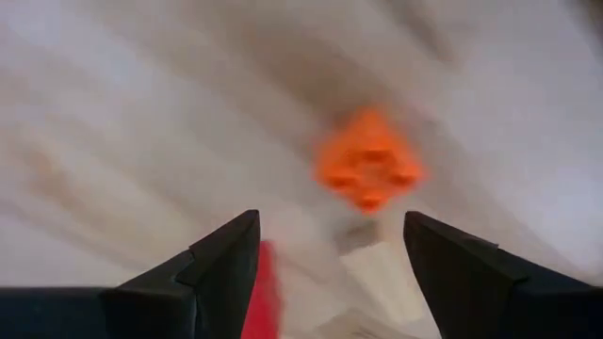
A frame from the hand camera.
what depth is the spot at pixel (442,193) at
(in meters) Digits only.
0.150

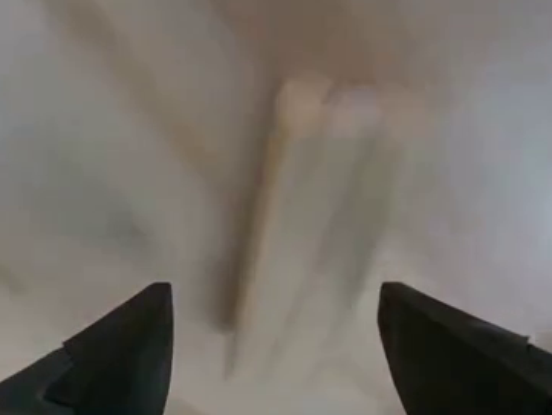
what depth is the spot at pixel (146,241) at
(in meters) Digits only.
0.112

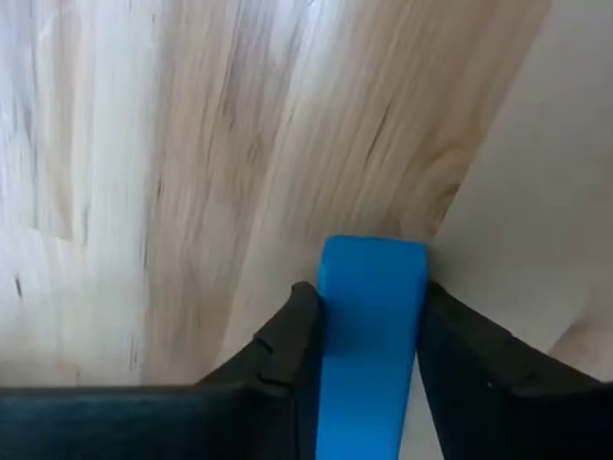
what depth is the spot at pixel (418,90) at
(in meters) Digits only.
0.077

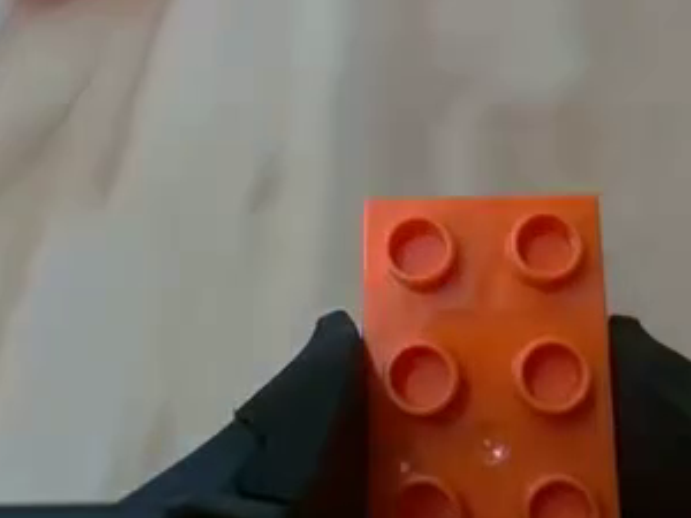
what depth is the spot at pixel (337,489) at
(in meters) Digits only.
0.074

